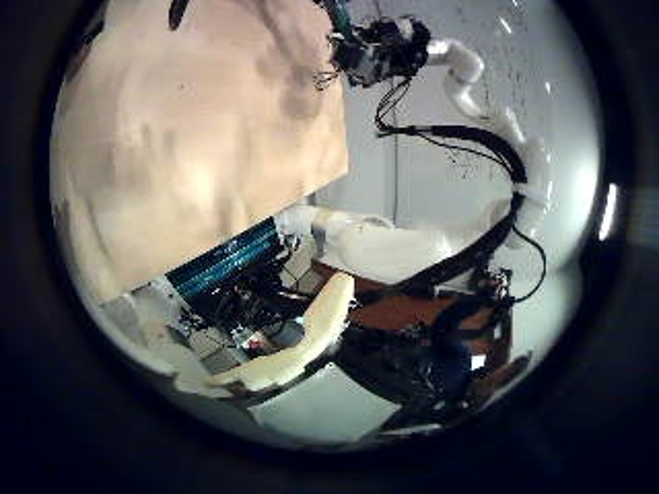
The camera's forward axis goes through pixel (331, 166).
<question>Is the point at (x=219, y=101) less than 10 centimeters away from where the picture was taken?</question>
<answer>no</answer>
<question>Need the farther of the point at (x=396, y=217) and the point at (x=192, y=171) from the camera.</question>
<answer>point at (x=396, y=217)</answer>
<question>Along the viewing direction, how far away is the point at (x=217, y=161)? [centimetres] Number only.</question>
<answer>25.9</answer>
<question>I need the actual distance from the point at (x=219, y=101) to the point at (x=379, y=38), not the on-screen one. [centimetres] Number only.</question>
<answer>35.1</answer>
<question>depth of the point at (x=217, y=60)
[centimetres] Number only.</question>
<answer>22.9</answer>
